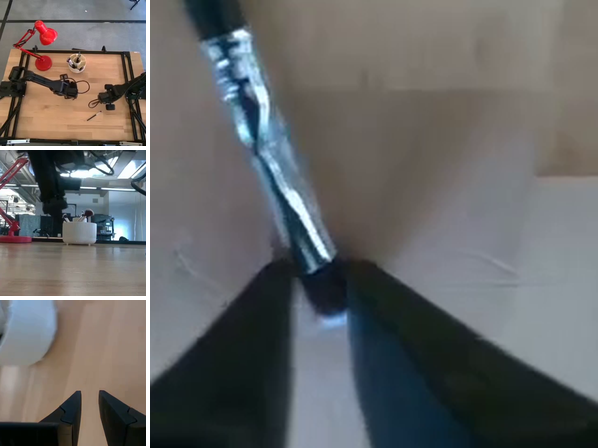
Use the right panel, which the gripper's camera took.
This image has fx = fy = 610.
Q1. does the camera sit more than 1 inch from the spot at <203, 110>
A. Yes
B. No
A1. A.

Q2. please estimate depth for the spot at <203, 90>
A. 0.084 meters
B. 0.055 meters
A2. A.

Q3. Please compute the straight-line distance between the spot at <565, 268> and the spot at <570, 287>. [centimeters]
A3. 0.4 centimeters.

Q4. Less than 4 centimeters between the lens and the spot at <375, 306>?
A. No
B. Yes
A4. A.

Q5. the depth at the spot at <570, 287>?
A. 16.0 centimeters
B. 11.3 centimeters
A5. B.

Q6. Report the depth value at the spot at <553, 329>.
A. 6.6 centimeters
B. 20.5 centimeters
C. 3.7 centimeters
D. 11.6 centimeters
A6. D.

